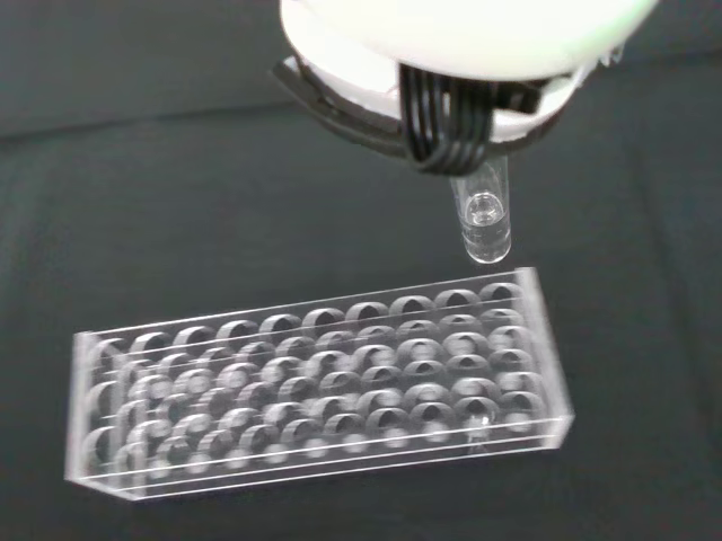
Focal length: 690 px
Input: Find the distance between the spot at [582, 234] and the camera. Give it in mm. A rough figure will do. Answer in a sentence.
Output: The depth of the spot at [582, 234] is 446mm.
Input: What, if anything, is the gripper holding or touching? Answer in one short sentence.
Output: It is holding a clear tube with some liquid in it.
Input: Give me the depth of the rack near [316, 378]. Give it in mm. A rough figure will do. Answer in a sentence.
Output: The camera depth at the rack near [316, 378] is 425mm.
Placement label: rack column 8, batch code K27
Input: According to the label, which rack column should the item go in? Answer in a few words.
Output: Column 8
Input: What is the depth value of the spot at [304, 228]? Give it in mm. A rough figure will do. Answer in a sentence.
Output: Relative to the camera, the spot at [304, 228] sits at a depth of 477mm.
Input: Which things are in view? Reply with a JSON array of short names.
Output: ["gripper", "clear tube", "transparent rack", "dark cloth surface"]
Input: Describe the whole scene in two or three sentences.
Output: A white and black gripper reaches in from the top of the view, holding a clear tube with some clear liquid in it. Below it, a long transparent rack with rows of round holes sits on a dark cloth-like surface.
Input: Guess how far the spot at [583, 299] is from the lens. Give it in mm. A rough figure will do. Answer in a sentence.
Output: From the viewpoint of this photo, the spot at [583, 299] is 427mm away.
